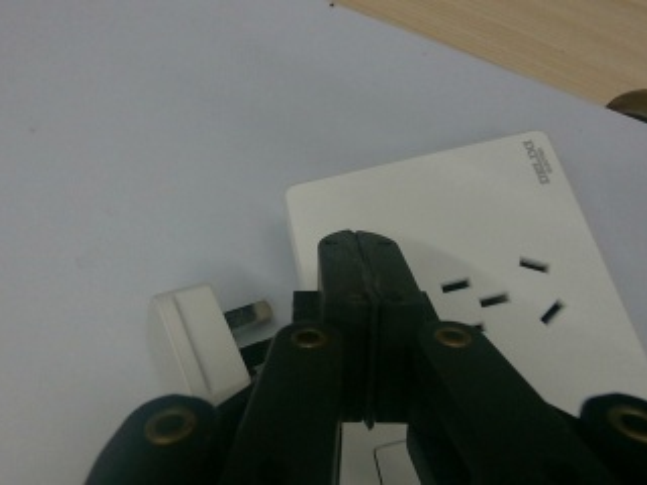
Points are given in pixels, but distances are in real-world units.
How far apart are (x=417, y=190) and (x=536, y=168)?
1.43 inches

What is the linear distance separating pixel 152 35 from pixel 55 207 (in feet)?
0.283

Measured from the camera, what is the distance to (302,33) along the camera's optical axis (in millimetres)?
185

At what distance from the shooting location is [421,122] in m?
0.168

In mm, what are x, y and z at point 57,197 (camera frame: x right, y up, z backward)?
(-102, 17, -165)

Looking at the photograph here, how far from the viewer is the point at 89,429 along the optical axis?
13.8 cm

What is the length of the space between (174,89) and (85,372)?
11.4 cm

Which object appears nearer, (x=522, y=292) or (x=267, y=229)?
(x=522, y=292)

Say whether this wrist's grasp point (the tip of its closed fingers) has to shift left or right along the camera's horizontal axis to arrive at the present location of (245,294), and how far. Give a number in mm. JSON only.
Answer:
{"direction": "left", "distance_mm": 33}

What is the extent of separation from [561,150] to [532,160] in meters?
0.036

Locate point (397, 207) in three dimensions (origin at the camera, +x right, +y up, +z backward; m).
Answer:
(0.022, 0.010, -0.130)

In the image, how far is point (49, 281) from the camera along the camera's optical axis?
0.154 metres

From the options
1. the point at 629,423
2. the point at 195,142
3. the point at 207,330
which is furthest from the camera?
the point at 195,142

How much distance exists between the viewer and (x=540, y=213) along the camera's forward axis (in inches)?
5.00

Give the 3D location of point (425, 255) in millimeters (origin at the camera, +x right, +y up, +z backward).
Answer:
(29, -4, -125)

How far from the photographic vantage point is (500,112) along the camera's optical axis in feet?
0.547

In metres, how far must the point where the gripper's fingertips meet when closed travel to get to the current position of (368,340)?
0.040

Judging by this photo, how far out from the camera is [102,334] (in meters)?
0.147

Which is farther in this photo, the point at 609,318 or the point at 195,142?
the point at 195,142

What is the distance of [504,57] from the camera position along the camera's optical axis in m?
0.186

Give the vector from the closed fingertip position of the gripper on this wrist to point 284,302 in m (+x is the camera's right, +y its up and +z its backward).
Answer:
(-0.020, -0.012, -0.036)

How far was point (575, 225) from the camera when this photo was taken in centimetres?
12.5

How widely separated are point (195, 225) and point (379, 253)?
0.305 feet

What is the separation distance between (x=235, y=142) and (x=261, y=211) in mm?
31

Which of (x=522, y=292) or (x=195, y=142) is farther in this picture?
(x=195, y=142)

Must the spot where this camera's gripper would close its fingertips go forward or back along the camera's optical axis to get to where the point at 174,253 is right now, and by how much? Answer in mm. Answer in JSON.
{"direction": "forward", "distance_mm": 43}

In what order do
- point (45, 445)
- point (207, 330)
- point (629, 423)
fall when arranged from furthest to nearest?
point (45, 445) > point (207, 330) > point (629, 423)
